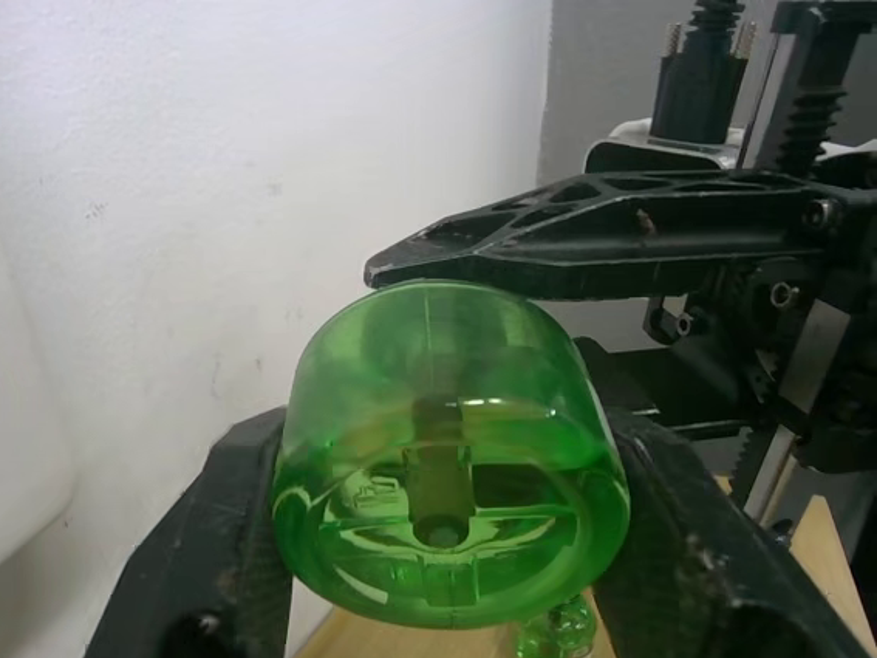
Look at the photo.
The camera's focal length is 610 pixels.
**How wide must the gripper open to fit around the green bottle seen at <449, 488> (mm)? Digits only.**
40

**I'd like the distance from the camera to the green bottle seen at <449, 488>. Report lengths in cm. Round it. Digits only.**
7

